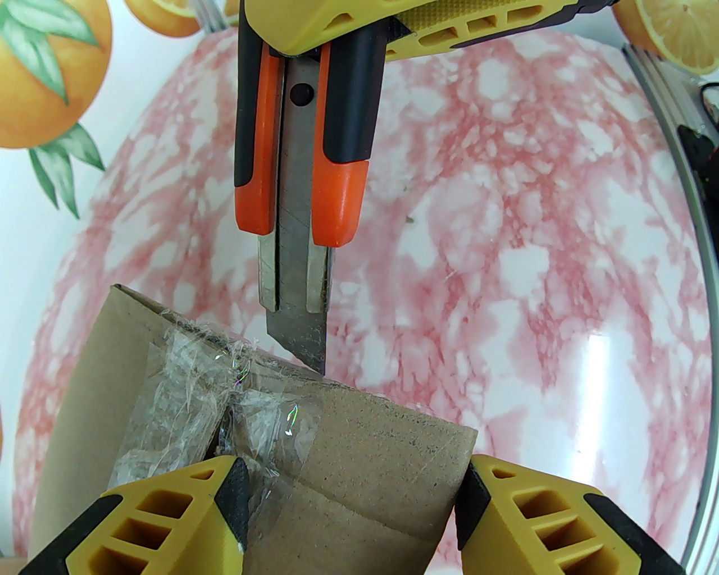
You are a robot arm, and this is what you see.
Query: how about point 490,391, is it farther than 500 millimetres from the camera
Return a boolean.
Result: false
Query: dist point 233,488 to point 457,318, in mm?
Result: approximately 209 millimetres
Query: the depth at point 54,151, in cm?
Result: approximately 33.4 centimetres
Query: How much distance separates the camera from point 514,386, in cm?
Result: approximately 23.2 centimetres
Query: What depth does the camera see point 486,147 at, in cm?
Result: approximately 31.2 centimetres
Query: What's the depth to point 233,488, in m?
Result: approximately 0.077 metres
